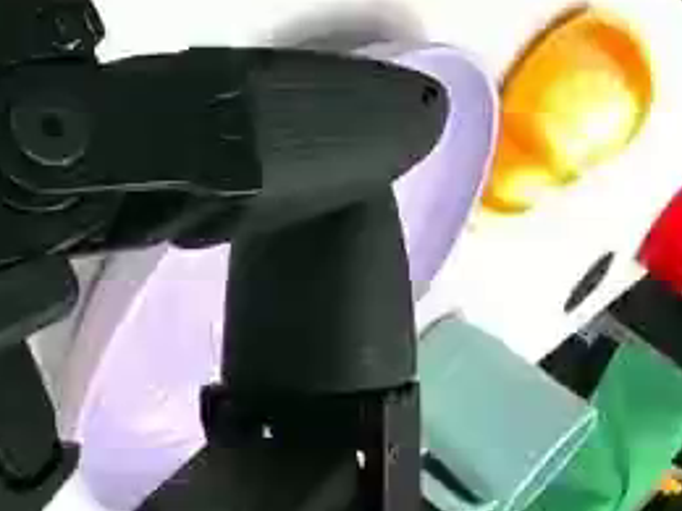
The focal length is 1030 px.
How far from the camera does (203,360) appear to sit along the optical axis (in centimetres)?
35.8

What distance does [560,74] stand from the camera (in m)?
0.42

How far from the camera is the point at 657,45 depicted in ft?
1.82

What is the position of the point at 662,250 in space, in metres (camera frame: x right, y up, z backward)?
(0.249, 0.002, -0.825)

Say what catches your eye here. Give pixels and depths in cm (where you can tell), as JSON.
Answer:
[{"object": "mug", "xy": [510, 423], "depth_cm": 52.7}, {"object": "plate", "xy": [121, 368]}]

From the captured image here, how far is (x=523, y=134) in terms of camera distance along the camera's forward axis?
0.42 metres

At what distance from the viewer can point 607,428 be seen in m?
1.16

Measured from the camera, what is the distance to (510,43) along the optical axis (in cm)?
41.7

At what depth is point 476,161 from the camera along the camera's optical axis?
39.2 cm

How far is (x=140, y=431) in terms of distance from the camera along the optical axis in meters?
0.34
